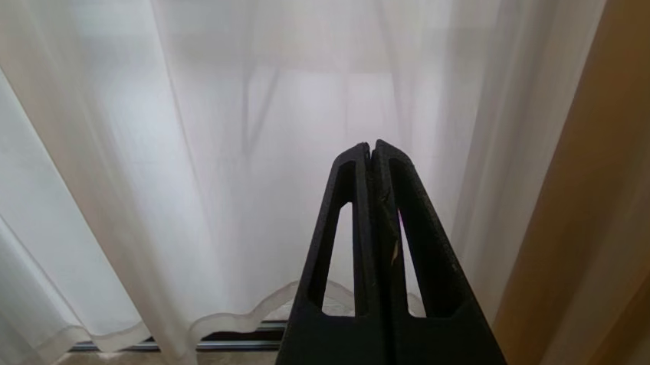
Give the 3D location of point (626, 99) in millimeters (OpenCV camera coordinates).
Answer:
(337, -93, 541)

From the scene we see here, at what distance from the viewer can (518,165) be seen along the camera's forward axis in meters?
0.644

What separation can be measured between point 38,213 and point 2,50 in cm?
38.5

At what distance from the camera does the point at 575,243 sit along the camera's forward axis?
70.6 cm

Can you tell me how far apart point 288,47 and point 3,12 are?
1.027 ft

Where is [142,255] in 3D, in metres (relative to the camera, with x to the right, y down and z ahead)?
(-0.297, 0.120, 0.809)

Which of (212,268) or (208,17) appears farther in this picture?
(212,268)

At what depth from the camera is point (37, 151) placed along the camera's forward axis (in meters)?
0.737

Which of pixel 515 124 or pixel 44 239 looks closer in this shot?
pixel 515 124

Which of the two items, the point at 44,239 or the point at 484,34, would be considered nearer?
the point at 484,34

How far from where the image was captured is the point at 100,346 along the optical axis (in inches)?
44.32

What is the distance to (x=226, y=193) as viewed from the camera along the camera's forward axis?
0.813m

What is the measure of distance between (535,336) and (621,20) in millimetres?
593

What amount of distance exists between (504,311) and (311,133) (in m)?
0.431

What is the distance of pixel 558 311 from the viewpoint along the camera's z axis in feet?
2.709

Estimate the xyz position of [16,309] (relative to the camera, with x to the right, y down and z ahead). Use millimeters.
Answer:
(-618, 255, 993)

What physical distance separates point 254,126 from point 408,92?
0.229 meters

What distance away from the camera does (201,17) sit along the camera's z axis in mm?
594

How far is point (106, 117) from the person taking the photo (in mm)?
664

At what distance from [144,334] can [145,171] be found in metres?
0.561

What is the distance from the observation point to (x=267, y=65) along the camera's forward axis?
0.658 metres
